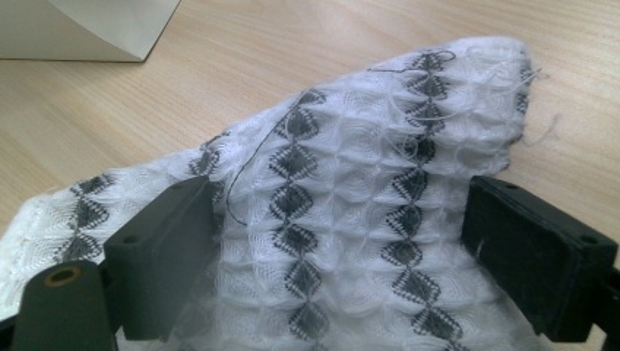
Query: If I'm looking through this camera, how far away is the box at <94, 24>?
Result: 14 centimeters
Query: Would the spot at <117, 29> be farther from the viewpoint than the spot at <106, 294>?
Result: yep
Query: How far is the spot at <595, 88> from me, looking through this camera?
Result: 13 centimeters
